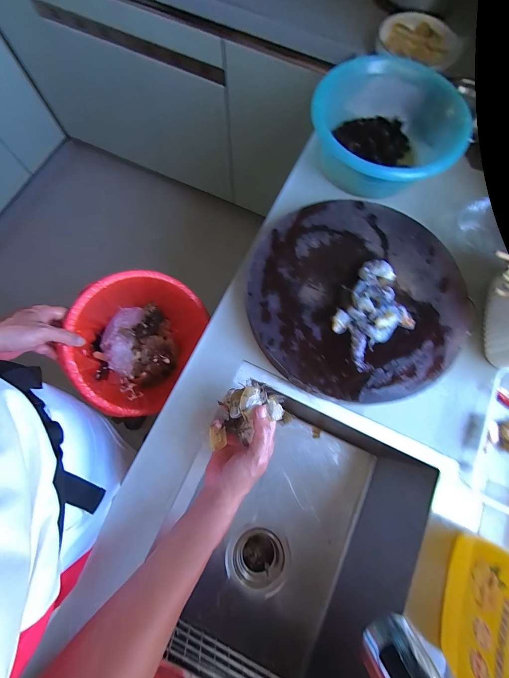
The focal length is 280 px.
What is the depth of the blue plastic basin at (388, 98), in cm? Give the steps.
Edges: (312, 124), (472, 124)
Physical size ≈ 32.5 cm
Size in the image = 472 - 312 = 160 px
Distance = focal length · physical size / size in the image = 280 · 32.5 / 160 = 56.9 cm
